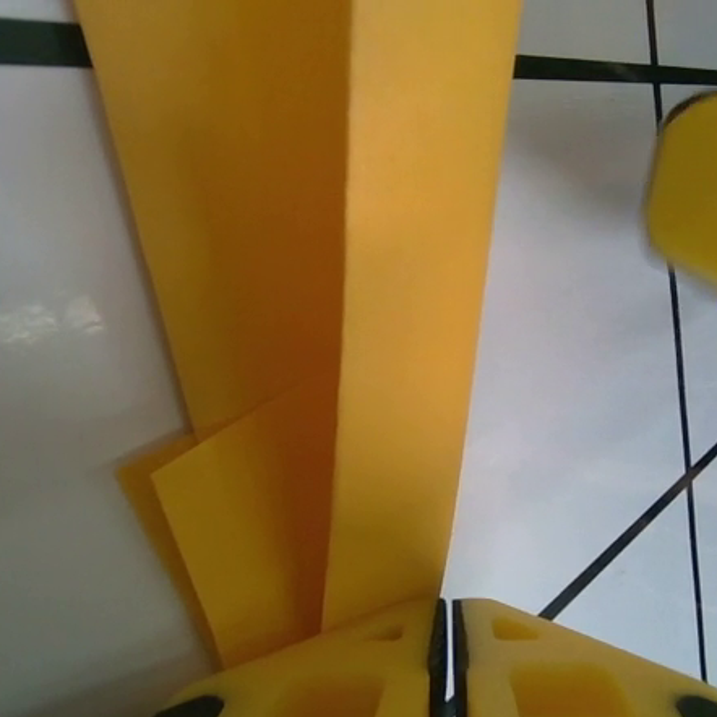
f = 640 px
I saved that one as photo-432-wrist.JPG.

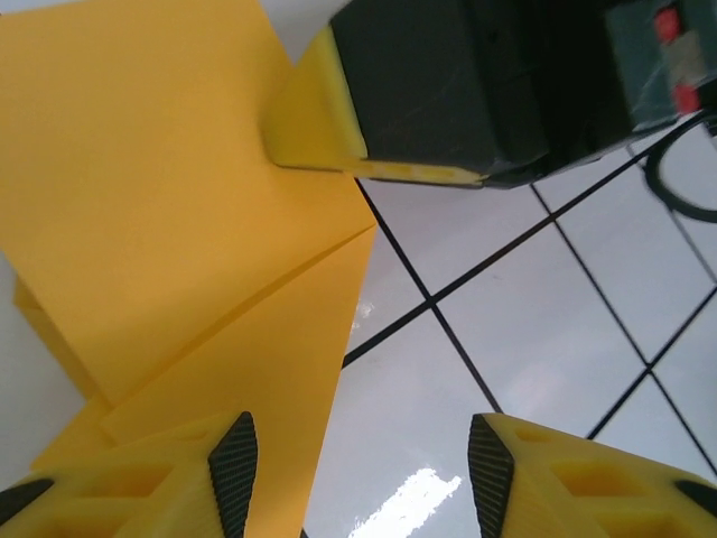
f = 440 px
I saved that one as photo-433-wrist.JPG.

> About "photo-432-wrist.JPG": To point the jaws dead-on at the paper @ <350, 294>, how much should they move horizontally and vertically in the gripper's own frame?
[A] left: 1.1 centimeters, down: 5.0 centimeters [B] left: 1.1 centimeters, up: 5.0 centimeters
B
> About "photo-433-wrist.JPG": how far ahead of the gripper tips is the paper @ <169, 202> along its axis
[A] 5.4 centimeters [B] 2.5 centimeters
A
